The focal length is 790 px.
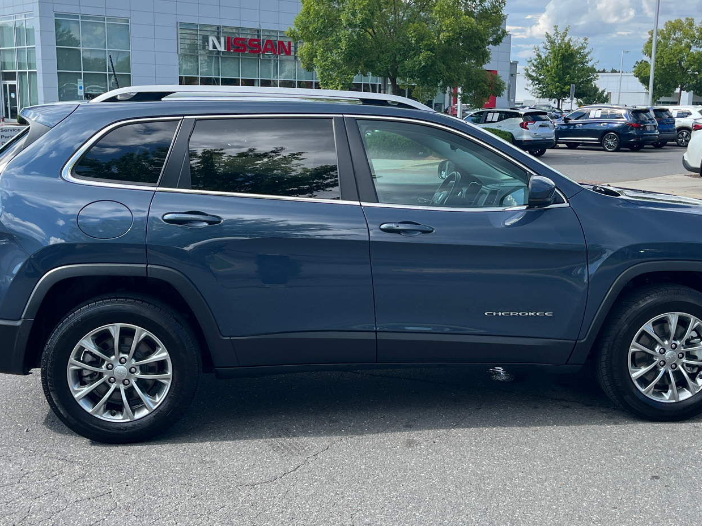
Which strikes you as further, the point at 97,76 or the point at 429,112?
the point at 97,76

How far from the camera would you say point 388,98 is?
14.7ft

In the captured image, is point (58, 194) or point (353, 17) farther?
point (353, 17)

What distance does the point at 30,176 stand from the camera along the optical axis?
3.94 meters

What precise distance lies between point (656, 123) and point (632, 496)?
2871 centimetres

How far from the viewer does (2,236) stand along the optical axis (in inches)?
152

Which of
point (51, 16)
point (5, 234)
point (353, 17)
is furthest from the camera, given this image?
point (51, 16)

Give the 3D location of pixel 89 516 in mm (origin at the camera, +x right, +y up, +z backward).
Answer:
(-1080, -1051, -3330)

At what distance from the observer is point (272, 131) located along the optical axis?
4079 millimetres

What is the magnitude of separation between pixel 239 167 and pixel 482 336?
1.52m

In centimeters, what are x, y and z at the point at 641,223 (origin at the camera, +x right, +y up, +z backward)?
(153, 21, -409)

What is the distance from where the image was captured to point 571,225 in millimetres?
4050

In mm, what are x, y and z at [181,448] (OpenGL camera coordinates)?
(-846, -926, -4000)

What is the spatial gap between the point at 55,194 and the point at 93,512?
4.98ft

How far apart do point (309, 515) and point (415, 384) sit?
170cm

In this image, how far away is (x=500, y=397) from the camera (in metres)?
4.66

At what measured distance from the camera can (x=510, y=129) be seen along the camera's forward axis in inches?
1001

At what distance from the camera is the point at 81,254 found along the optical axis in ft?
12.6

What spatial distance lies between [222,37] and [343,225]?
46183mm

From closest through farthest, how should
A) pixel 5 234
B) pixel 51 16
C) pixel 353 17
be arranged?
pixel 5 234 → pixel 353 17 → pixel 51 16

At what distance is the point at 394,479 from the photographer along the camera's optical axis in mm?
3631

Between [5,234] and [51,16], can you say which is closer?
[5,234]

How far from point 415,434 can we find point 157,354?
1377 millimetres
